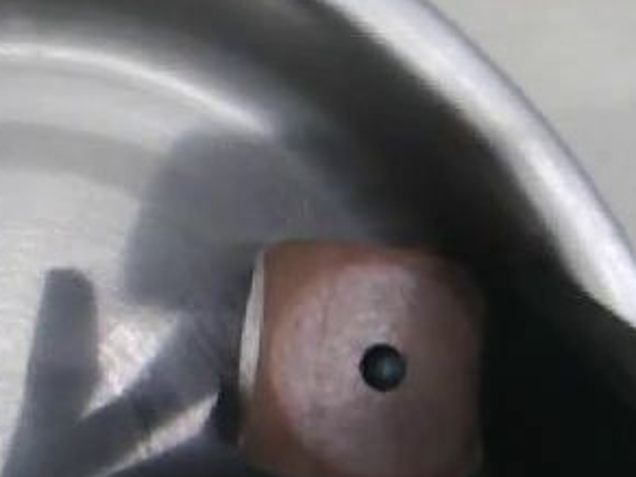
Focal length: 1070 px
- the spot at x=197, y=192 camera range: 6.4 inches
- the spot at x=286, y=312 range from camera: 5.4 inches
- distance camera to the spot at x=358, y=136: 5.7 inches
